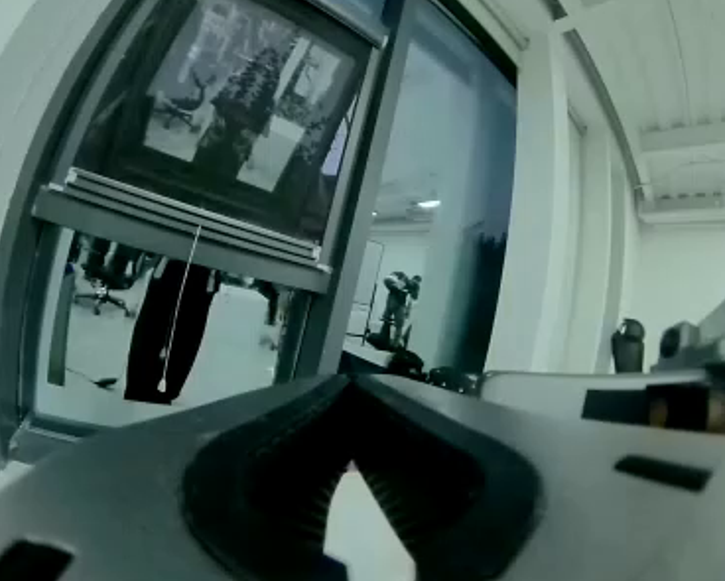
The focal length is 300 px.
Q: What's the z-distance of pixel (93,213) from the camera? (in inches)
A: 18.9 inches
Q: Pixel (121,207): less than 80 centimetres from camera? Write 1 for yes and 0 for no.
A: 1
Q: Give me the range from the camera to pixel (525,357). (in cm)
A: 117.3 centimetres
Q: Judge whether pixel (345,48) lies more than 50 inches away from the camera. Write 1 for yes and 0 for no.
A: 0
